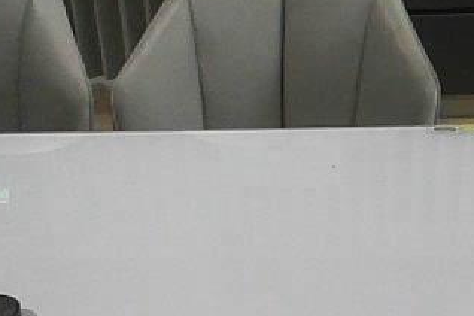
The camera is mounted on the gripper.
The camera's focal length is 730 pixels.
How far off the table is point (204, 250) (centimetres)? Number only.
0.0
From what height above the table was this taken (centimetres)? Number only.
26.5
